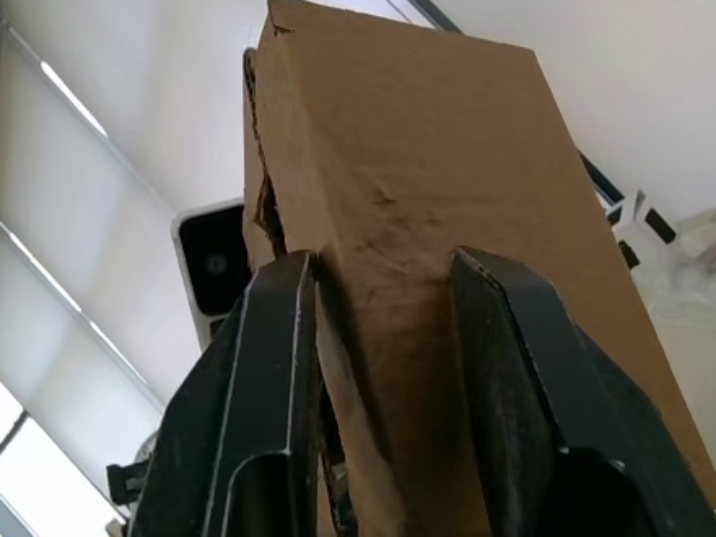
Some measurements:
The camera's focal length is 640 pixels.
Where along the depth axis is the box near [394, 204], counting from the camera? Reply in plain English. The z-distance from the camera to the box near [394, 204] is 0.107 m.
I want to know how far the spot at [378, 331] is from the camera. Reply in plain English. Relative to the camera, the spot at [378, 331] sits at a depth of 0.096 m.
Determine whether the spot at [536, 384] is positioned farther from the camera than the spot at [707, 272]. No.
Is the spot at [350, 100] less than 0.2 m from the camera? Yes.
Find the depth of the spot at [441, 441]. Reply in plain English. In this image, the depth of the spot at [441, 441] is roughly 0.093 m.
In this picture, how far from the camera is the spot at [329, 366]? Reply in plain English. The distance from the camera to the spot at [329, 366] is 0.104 m.
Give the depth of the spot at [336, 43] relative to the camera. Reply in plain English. The spot at [336, 43] has a depth from the camera of 0.118 m.
